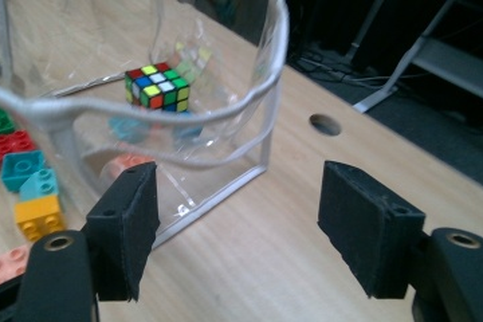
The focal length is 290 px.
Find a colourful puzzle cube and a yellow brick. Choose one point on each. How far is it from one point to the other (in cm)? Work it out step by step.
Colourful puzzle cube: pixel (156, 86), depth ≈ 32.8 cm
Yellow brick: pixel (39, 222), depth ≈ 23.4 cm
Gap across the image ≈ 15.3 cm
Depth gap = 32.8 − 23.4 = 9.4 cm
Distance = √(gap across the image² + depth gap²) = √(15.3² + 9.4²) = 18.0 cm
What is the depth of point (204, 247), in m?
0.273
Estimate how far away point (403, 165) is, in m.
0.405
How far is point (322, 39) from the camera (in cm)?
222.2
